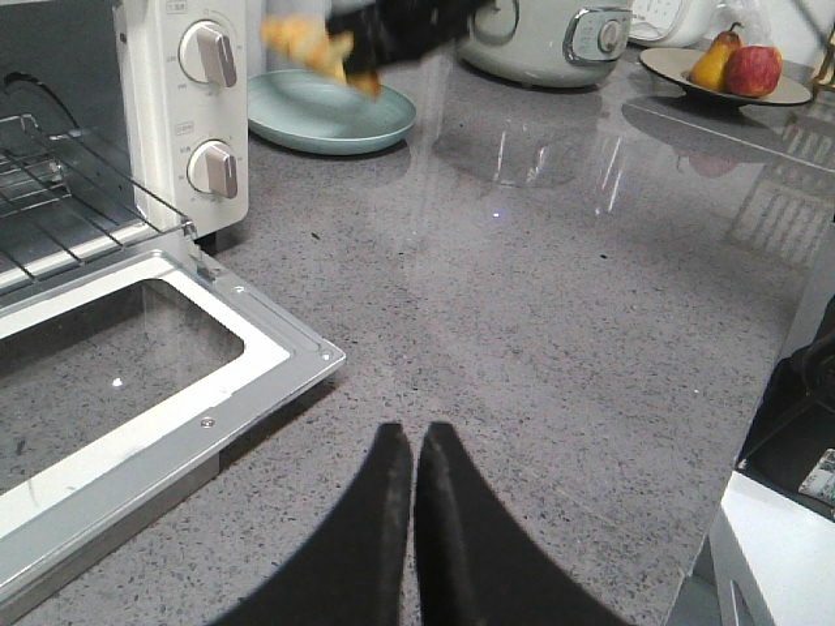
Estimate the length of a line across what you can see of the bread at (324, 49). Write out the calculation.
True span ≈ 3.5 cm
Edges: (314, 71), (332, 35)
Span in the image = √((332 - 314)² + (71 - 35)²) = 40 px
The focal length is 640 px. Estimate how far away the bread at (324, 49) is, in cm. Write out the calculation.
Distance = focal length × true span / span in the image = 640 × 3.5 / 40 = 56.0 cm
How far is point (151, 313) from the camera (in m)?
0.402
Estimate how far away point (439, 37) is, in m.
0.537
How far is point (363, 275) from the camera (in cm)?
48.4
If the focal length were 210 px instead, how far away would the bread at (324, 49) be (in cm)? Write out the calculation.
Distance = focal length × true span / span in the image = 210 × 3.5 / 40 = 18.4 cm
